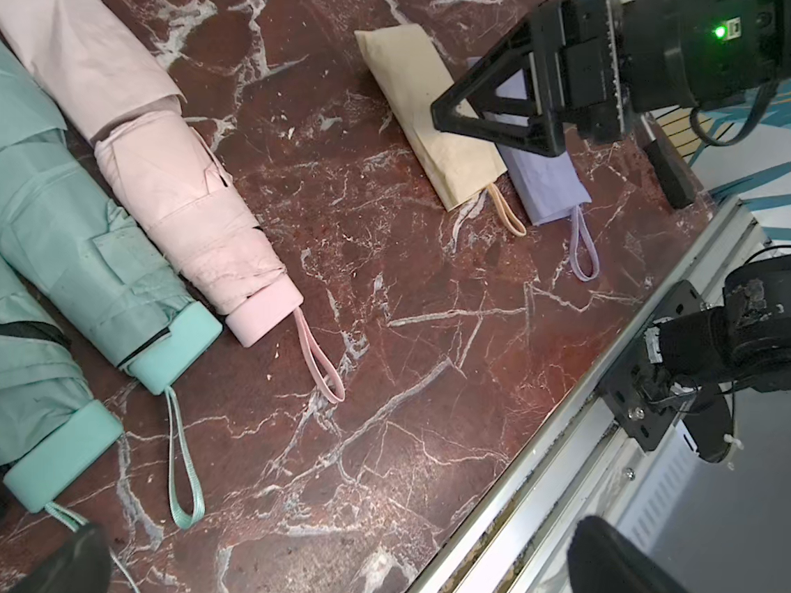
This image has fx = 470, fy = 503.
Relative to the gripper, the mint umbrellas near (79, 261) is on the left.
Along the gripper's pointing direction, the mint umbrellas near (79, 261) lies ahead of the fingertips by 174 mm.
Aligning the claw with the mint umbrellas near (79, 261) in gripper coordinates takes 146 mm left and 25 mm down.
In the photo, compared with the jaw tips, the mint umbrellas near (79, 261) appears higher.
